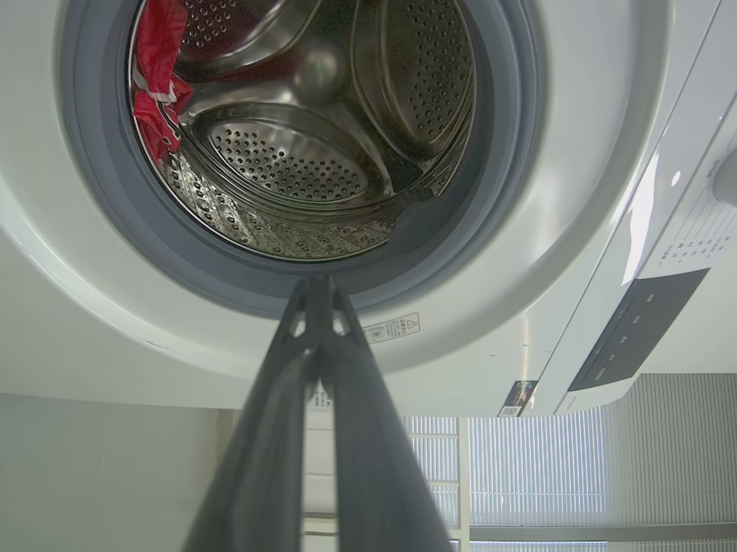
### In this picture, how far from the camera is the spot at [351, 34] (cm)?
54.3

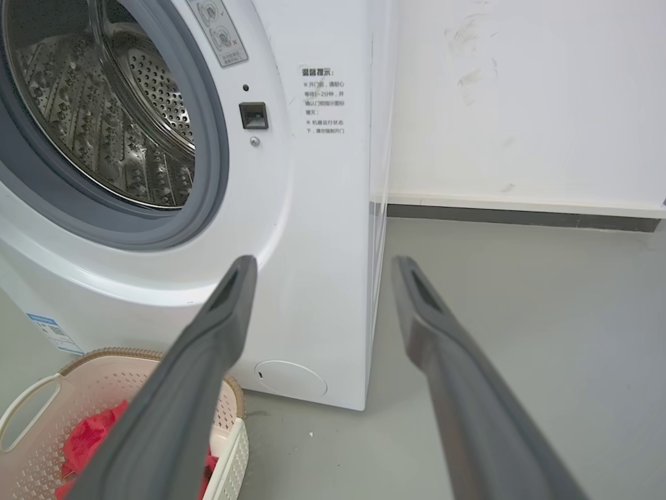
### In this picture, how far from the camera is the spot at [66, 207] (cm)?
41.5

